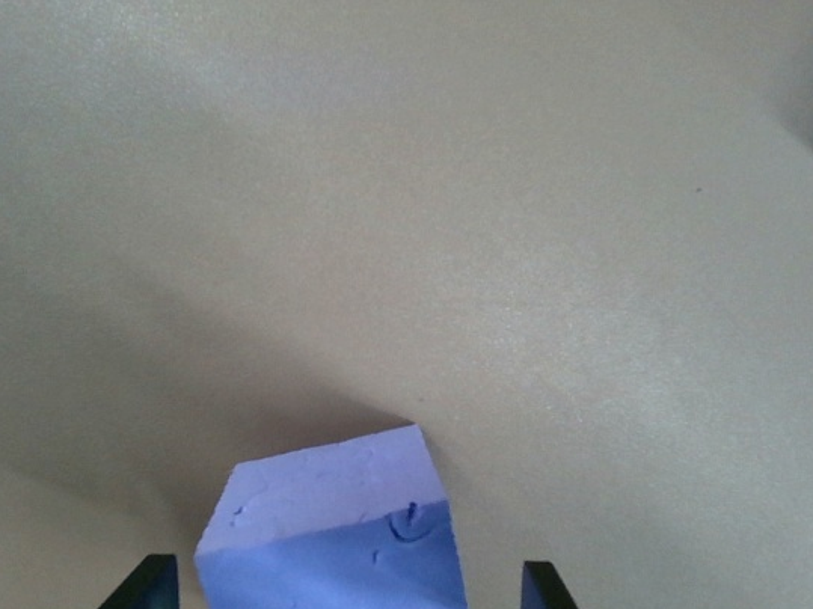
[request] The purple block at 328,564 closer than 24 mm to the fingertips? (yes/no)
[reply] No.
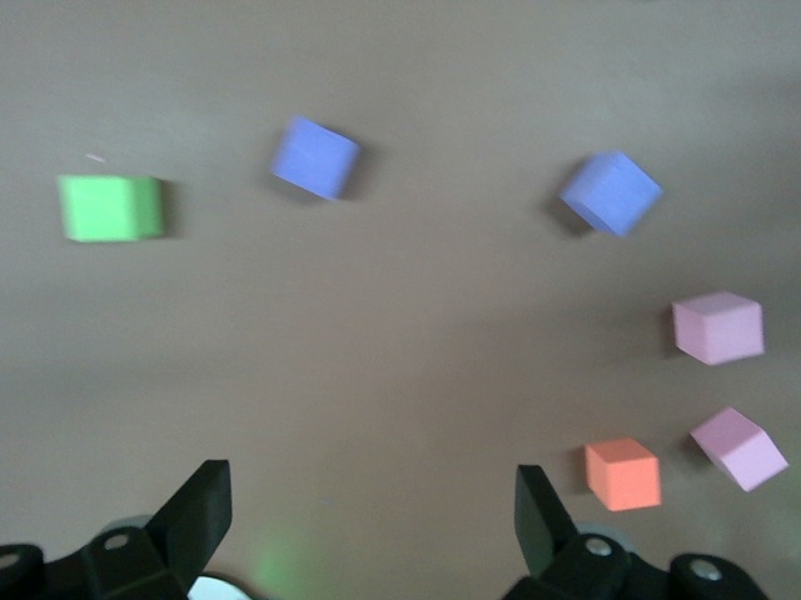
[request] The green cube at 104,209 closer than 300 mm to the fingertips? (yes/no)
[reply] No.
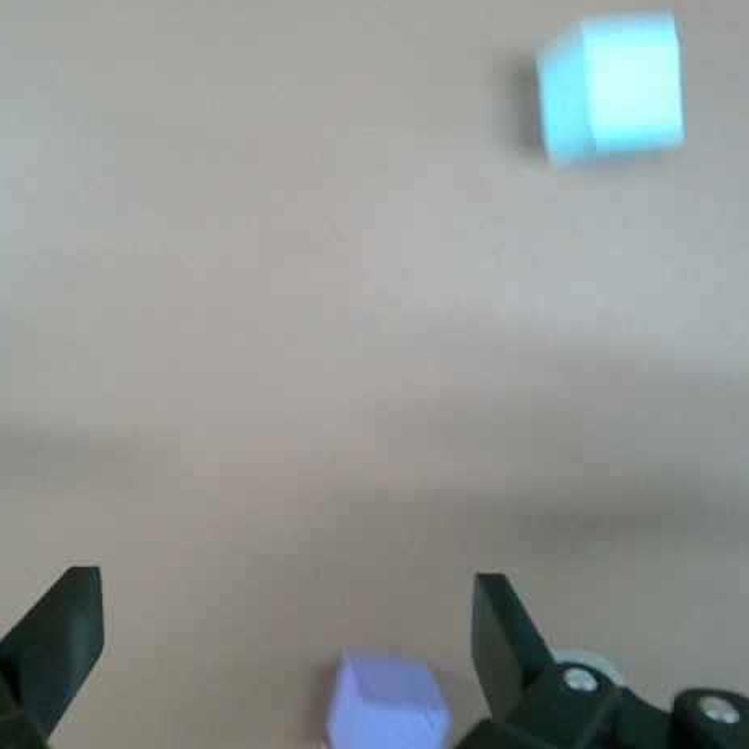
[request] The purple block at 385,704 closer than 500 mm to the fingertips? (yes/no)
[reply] Yes.
